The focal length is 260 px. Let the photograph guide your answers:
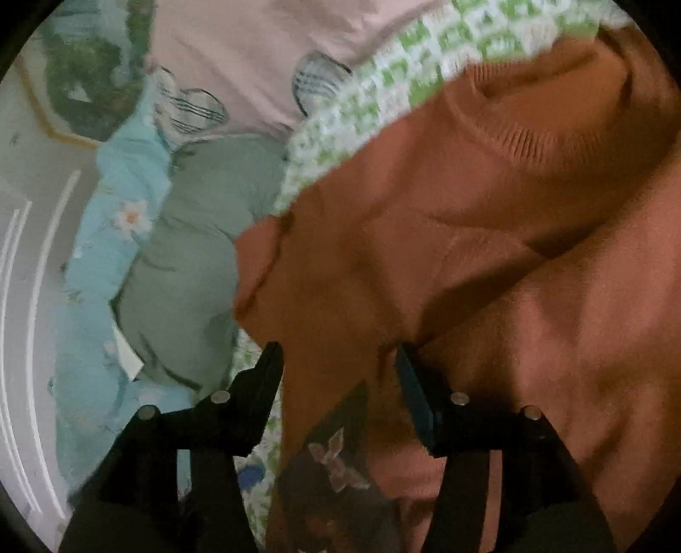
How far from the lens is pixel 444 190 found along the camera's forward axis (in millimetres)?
143

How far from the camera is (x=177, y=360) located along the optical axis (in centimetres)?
42.1

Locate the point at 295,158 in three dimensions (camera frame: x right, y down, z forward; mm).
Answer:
(-71, -203, 401)

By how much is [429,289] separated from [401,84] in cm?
21.8

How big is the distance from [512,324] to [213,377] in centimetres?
50.9

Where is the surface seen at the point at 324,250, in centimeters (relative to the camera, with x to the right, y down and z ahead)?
(-1.2, -2.7, 23.9)

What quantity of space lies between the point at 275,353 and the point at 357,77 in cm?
35.0

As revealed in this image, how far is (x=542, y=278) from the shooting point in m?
0.082

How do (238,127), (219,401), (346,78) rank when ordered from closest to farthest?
(219,401) → (346,78) → (238,127)

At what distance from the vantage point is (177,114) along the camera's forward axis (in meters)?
0.396

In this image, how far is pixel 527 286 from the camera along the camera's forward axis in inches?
3.39

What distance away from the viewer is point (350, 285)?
19.8 cm

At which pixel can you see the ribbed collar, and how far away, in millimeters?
(523, 141), 101 millimeters

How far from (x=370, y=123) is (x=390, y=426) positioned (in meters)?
0.268

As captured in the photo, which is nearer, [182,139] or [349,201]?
[349,201]

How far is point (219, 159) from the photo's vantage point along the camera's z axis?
1.499ft

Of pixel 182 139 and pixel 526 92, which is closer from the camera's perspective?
pixel 526 92

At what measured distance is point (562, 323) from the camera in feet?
0.239
